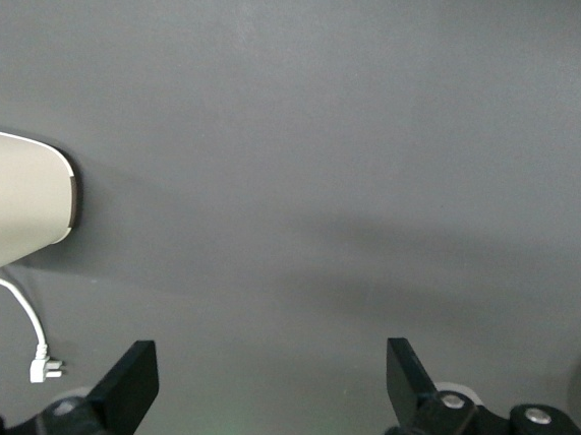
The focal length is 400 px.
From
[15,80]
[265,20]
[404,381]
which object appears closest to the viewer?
[404,381]

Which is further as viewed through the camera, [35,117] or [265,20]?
[35,117]

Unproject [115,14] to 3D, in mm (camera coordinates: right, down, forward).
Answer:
(-205, -238, 461)

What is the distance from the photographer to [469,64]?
1.440ft

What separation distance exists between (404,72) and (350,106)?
2.80 inches

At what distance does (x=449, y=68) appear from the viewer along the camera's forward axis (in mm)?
442

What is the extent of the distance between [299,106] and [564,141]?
31.2cm

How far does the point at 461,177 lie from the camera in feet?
1.55

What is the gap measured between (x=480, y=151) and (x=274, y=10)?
29.1cm

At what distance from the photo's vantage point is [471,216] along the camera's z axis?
1.585 ft

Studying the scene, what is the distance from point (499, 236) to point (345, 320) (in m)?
0.23

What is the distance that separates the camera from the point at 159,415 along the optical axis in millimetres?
609

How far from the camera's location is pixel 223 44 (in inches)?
18.06

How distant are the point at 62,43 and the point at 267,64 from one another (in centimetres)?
25.0

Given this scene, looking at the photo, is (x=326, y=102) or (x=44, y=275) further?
(x=44, y=275)

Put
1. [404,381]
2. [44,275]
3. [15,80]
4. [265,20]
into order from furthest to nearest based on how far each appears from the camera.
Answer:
[44,275], [15,80], [265,20], [404,381]

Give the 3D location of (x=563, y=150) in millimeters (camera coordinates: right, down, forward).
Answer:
(320, -78, 453)

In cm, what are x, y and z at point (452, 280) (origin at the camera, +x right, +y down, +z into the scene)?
(21.0, 8.1, 50.6)

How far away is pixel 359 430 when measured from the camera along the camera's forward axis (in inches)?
22.84

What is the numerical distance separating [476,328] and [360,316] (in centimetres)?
15.5

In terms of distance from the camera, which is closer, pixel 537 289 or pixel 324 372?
pixel 537 289

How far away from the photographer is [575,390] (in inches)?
20.89

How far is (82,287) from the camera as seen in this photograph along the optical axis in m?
0.56
